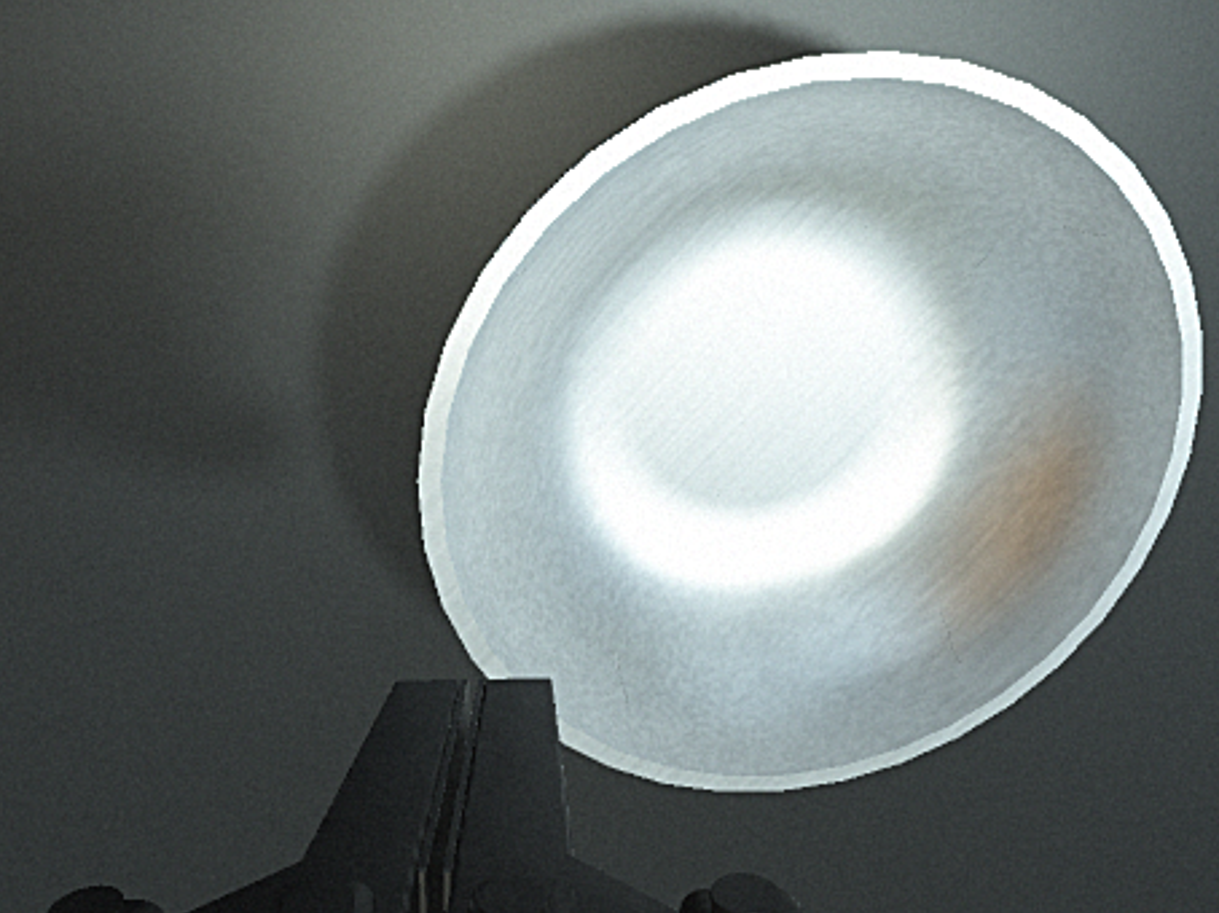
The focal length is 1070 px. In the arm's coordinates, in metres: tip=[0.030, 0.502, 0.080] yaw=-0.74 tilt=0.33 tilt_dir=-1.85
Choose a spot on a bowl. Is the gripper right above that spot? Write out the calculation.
Bowl: at (812, 420)
Where the gripper would land: (452, 538)
Error right in the image ≈ 0.062 m
Error up in the image ≈ 0.000 m
Image right, in the arm's axes = (cos(yaw), sin(yaw)) = (cos(-0.74), sin(-0.74)) = (0.738, -0.674)
Image up, in the arm's axes = (-sin(yaw), cos(yaw)) = (0.674, 0.738)
Move = error right * image right + error up * image up = 0.062 * (0.738, -0.674) + 0.000 * (0.674, 0.738) = (0.046, -0.042) m
Goal = tip + move = (0.030, 0.502) + (0.046, -0.042) = (0.076, 0.460) m
Length of the move = sqrt(0.046^2 + (-0.042)^2) = 0.062 m
Lined up (within 0.02 m)? 0.062 >= 0.02, so no
